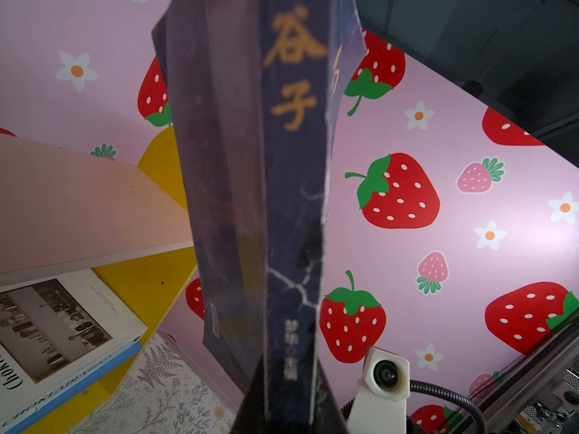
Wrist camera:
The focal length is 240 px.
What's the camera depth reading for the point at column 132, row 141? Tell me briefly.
The z-distance from the camera to the point at column 132, row 141 is 0.614 m.
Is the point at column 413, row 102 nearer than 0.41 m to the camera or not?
No.
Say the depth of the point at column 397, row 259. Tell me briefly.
From the viewpoint of this photo, the point at column 397, row 259 is 0.588 m away.
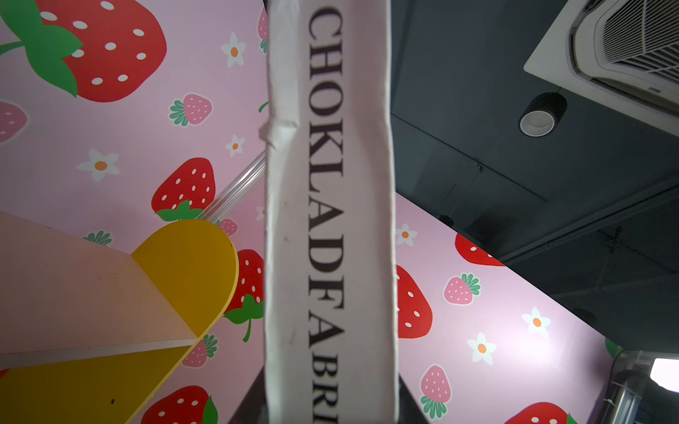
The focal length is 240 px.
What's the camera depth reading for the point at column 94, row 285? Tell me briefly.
The z-distance from the camera to the point at column 94, row 285 is 0.285 m.
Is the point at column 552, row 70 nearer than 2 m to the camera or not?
Yes.
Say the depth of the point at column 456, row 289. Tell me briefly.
From the viewpoint of this photo, the point at column 456, row 289 is 0.595 m away.
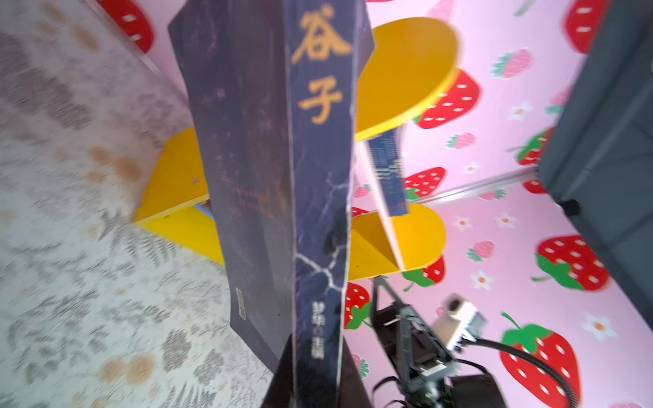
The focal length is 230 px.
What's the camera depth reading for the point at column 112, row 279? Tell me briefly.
The z-distance from the camera to the point at column 112, row 279 is 0.351 m.
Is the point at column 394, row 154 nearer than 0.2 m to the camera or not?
No.
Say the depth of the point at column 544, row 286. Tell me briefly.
From the viewpoint of this photo, the point at column 544, row 286 is 0.694 m away.
